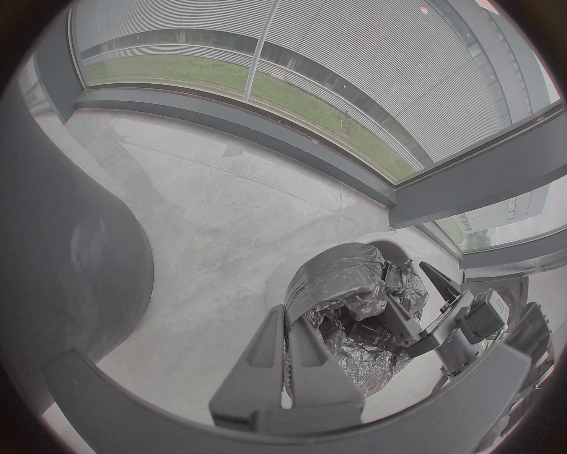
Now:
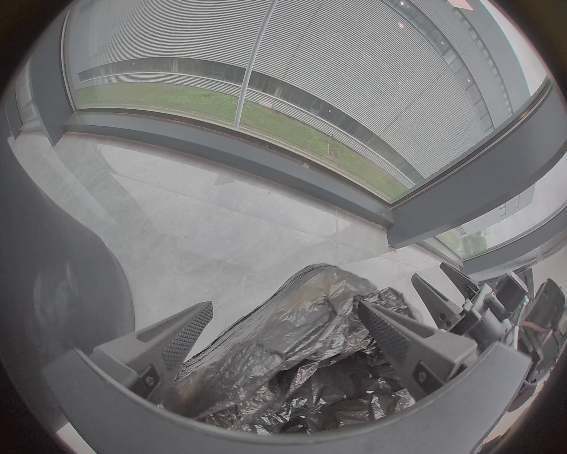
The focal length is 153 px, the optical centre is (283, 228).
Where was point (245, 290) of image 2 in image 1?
[254, 250]
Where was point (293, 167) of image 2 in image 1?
[304, 142]
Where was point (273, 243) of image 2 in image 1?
[280, 210]
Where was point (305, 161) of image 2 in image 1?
[315, 137]
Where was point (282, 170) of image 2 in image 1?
[293, 144]
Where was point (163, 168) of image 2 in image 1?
[180, 138]
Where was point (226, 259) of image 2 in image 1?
[239, 221]
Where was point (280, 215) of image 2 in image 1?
[289, 185]
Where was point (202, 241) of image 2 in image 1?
[218, 205]
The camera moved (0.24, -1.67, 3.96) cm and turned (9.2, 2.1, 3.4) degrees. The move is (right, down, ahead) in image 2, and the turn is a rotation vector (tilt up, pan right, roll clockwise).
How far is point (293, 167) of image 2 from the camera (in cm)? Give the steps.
Same point in image 1: (304, 142)
Lens distortion: too large to triangulate
Estimated depth ≈ 40.5 cm
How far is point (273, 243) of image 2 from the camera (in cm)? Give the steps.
Same point in image 1: (280, 210)
Lens distortion: small
With the camera's turn undone = (280, 210) rotated by (-9.2, -2.1, -3.4) degrees = (274, 235)
Parallax in y = 235 - 243 = -8 px, too small to triangulate
Estimated depth ≈ 35.1 cm
